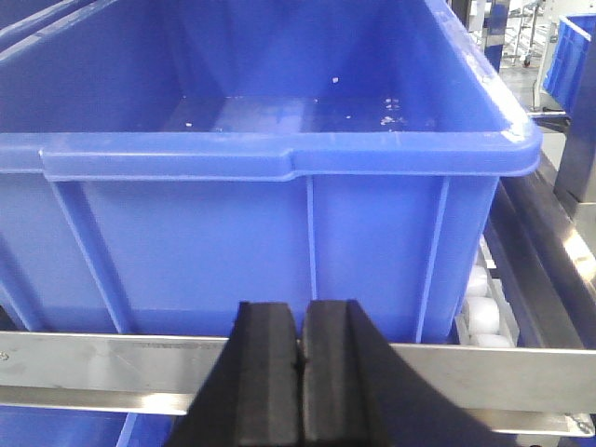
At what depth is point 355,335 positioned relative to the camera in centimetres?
9.3

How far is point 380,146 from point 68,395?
0.327 m

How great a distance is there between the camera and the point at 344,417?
7.5 centimetres

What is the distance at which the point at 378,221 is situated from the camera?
255 mm

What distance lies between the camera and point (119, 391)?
364mm

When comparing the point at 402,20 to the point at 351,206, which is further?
the point at 402,20

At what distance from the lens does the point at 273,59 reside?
663 millimetres

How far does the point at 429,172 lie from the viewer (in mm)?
216

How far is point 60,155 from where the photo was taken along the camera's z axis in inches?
8.89

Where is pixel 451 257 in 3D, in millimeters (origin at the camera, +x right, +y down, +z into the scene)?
(89, 29, 268)

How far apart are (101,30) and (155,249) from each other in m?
0.306

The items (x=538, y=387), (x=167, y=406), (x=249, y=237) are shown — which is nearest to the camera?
(x=249, y=237)

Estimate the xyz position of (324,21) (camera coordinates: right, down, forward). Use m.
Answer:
(0.037, -0.255, 0.631)

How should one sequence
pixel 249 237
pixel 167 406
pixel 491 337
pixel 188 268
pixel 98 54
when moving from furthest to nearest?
pixel 98 54
pixel 167 406
pixel 491 337
pixel 188 268
pixel 249 237

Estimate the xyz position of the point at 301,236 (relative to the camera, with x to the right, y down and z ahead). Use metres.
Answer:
(0.002, 0.016, 0.265)

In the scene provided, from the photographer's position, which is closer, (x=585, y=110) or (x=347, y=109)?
(x=585, y=110)

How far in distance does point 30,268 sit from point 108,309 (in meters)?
0.056

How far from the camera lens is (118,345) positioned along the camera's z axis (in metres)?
0.324

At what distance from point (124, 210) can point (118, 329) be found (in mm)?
105

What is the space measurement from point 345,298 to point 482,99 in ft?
0.481

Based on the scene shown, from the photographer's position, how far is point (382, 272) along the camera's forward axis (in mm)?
280

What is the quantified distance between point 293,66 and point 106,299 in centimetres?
46.5
